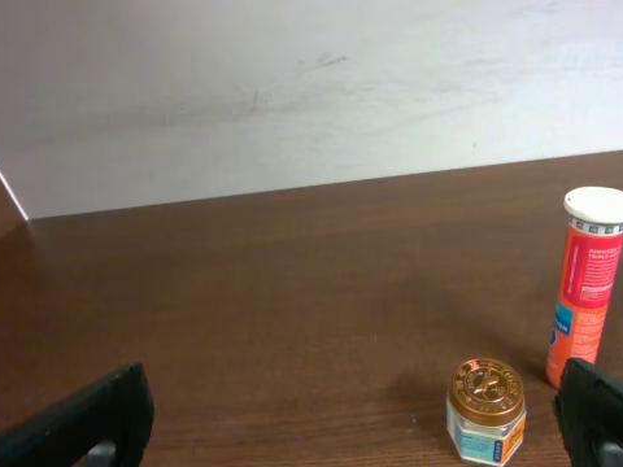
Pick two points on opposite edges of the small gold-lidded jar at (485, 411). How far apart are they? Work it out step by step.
Actual size ~ 4.1 cm
Edges: (447, 411), (525, 411)
Size in pixels = 525 - 447 = 78 px
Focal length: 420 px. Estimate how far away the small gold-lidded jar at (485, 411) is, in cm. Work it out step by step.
Depth = focal length * actual size / size in pixels = 420 * 4.1 / 78 = 22.1 cm
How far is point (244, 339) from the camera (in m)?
0.36
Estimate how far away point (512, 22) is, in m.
0.53
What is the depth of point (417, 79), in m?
0.57
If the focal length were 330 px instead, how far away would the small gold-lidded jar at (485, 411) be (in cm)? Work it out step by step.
Depth = focal length * actual size / size in pixels = 330 * 4.1 / 78 = 17.3 cm
